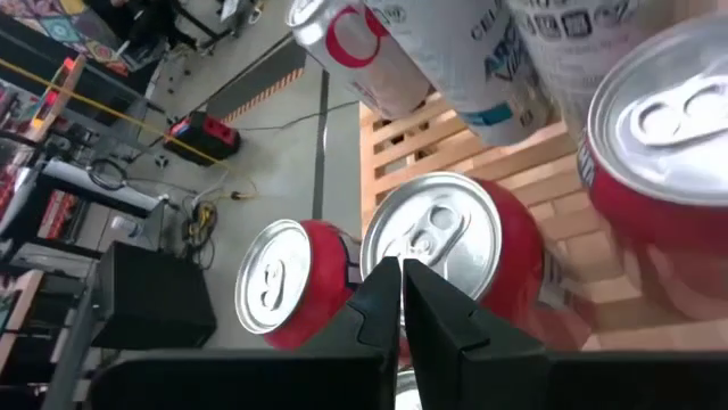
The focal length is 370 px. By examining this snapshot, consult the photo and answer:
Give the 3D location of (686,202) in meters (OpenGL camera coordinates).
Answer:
(0.074, 0.001, -0.084)

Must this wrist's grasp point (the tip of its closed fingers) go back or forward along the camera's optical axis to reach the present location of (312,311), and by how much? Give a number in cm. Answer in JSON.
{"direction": "forward", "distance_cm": 4.5}

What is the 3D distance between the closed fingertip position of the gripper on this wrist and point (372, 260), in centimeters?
2.5

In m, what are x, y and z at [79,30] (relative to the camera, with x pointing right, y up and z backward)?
(-2.965, 1.830, -3.749)

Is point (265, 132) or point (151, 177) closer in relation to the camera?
point (265, 132)

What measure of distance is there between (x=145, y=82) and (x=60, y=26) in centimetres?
96.4

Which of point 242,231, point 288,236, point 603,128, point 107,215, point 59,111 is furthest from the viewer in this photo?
point 107,215

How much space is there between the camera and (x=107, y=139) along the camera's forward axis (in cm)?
351.1

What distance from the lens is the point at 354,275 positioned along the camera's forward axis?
0.165m

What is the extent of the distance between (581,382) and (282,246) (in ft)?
0.498

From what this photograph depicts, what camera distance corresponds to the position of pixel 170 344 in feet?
6.445

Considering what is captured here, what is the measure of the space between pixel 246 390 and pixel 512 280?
0.302 feet

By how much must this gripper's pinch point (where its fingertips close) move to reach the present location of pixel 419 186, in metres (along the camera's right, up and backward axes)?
(0.008, 0.027, -0.021)

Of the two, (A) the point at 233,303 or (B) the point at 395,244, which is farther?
(A) the point at 233,303

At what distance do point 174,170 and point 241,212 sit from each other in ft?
4.465

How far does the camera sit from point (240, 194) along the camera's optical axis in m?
2.414

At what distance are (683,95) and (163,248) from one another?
3244mm

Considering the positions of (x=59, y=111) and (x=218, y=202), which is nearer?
(x=218, y=202)

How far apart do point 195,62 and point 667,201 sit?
4.706 metres

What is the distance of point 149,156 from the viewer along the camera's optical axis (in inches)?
147.71

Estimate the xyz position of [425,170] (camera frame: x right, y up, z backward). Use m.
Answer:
(0.047, 0.030, -0.295)

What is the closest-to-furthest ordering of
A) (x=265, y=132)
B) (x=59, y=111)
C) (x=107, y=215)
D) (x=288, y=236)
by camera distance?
1. (x=288, y=236)
2. (x=265, y=132)
3. (x=59, y=111)
4. (x=107, y=215)

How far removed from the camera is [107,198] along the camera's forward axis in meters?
2.740

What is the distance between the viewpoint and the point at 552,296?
0.418 ft

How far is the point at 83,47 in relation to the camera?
3.788 metres

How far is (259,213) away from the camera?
7.242ft

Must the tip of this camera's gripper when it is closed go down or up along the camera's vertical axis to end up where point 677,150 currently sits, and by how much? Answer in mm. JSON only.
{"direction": "up", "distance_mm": 33}
